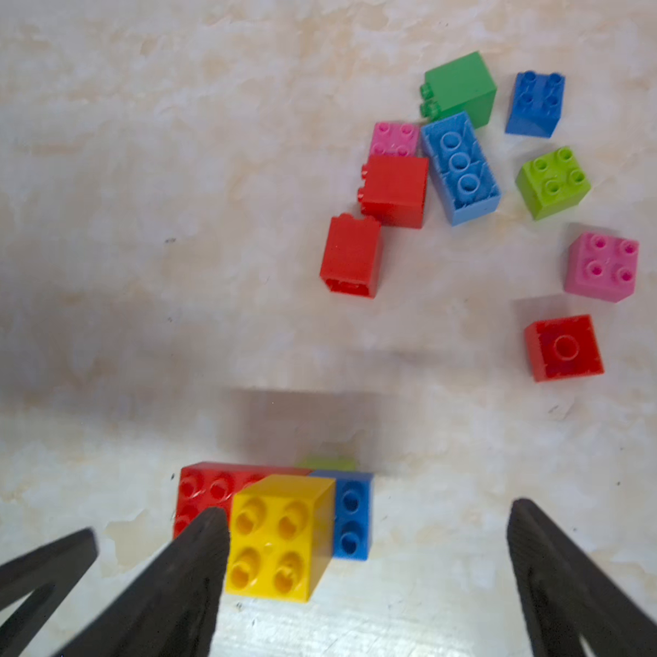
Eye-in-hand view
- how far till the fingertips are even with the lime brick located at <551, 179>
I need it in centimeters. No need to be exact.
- About 19 centimeters, forward only.
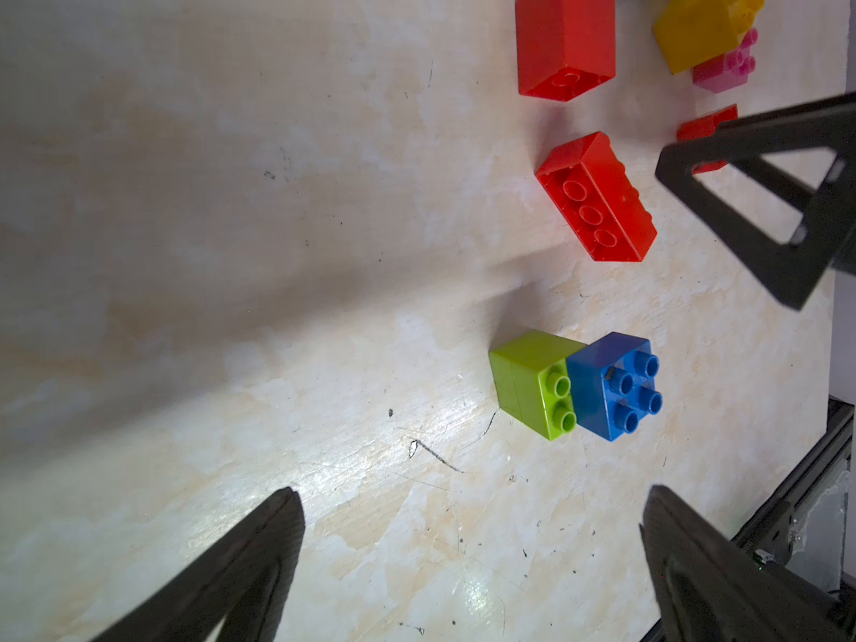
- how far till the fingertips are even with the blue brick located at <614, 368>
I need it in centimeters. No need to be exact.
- About 6 centimeters, forward only.
